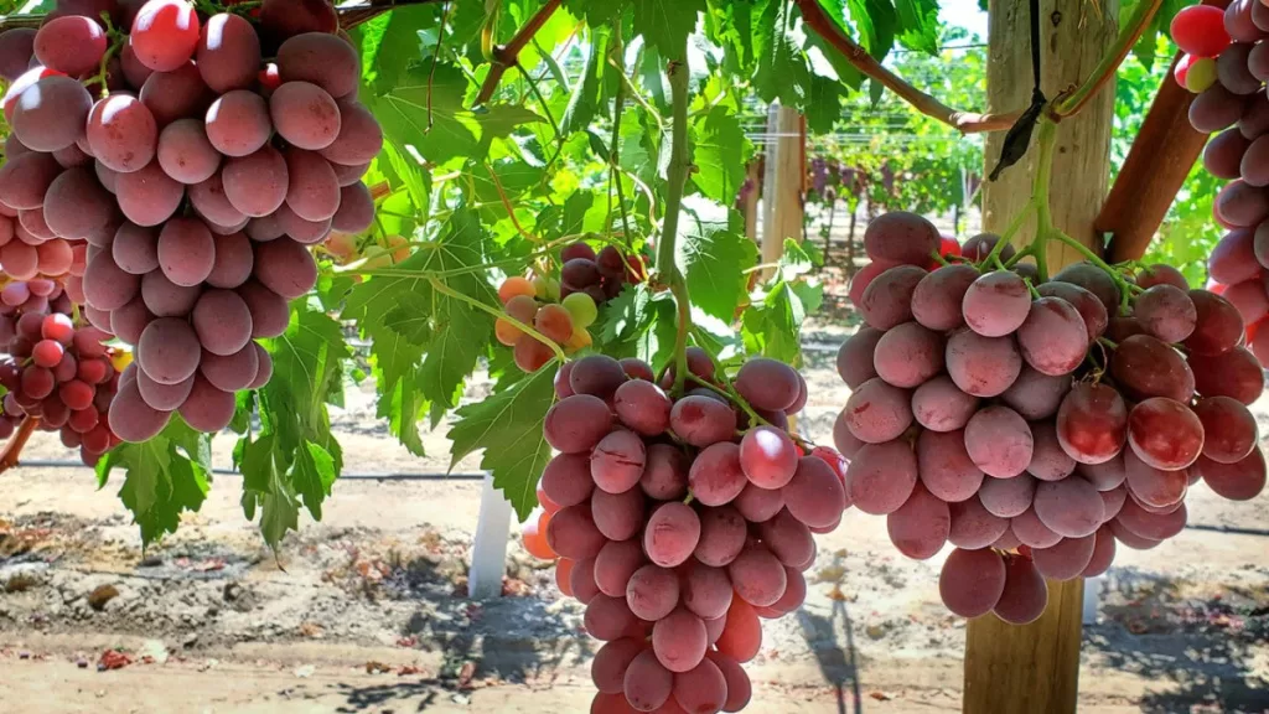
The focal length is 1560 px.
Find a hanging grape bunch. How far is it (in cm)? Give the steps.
Location: (682, 521)
Edge pixels: (677, 709), (689, 348)
Apparent span = √((689 − 677)² + (709 − 348)²) = 361 px
Real span ≈ 13.8 cm
Distance = focal length × real span ÷ apparent span = 1560 × 13.8 ÷ 361 = 59.6 cm
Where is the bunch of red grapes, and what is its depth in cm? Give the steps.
Location: (563, 301)
Edge pixels: (506, 345), (637, 254)
Apparent span = √((637 − 506)² + (345 − 254)²) = 160 px
Real span ≈ 8.4 cm
Distance = focal length × real span ÷ apparent span = 1560 × 8.4 ÷ 160 = 81.9 cm
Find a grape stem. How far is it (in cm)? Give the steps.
Location: (672, 211)
Edge pixels: (677, 394), (684, 36)
Apparent span = √((684 − 677)² + (394 − 36)²) = 358 px
Real span ≈ 15.6 cm
Distance = focal length × real span ÷ apparent span = 1560 × 15.6 ÷ 358 = 68.0 cm
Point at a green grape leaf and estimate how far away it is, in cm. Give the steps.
Location: (296, 423)
Edge pixels: (270, 546), (316, 306)
Apparent span = √((316 − 270)² + (546 − 306)²) = 244 px
Real span ≈ 13.9 cm
Distance = focal length × real span ÷ apparent span = 1560 × 13.9 ÷ 244 = 88.9 cm
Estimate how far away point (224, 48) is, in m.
0.508
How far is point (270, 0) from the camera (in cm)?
52.5
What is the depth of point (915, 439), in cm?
56.3
